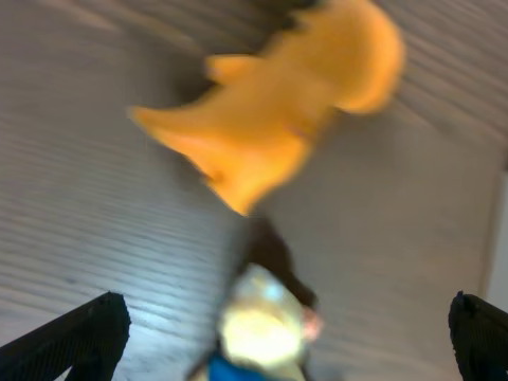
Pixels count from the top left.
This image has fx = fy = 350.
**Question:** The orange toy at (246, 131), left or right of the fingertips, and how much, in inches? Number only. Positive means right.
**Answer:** -0.7

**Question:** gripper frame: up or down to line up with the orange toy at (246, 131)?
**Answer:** up

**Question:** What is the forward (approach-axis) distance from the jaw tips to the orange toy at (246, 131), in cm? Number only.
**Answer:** 9.1

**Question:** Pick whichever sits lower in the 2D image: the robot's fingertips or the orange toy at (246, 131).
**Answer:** the robot's fingertips

